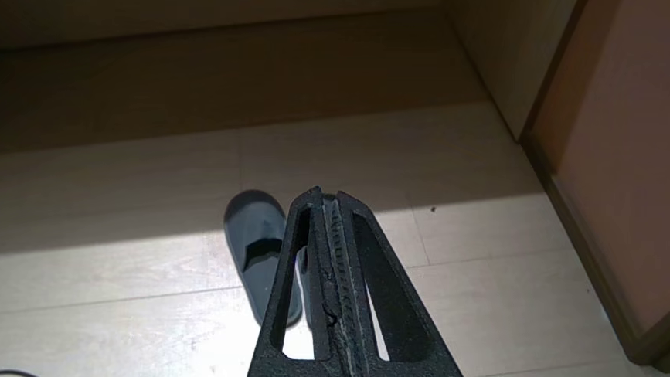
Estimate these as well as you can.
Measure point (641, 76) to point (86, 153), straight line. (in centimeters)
approximately 97.6 centimeters
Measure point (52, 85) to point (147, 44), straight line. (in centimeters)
approximately 25.0 centimeters
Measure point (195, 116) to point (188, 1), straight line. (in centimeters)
approximately 34.1 centimeters
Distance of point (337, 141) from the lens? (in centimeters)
approximately 103.5 centimeters
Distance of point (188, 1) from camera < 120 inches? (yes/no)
yes
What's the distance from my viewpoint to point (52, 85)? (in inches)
approximately 45.2 inches
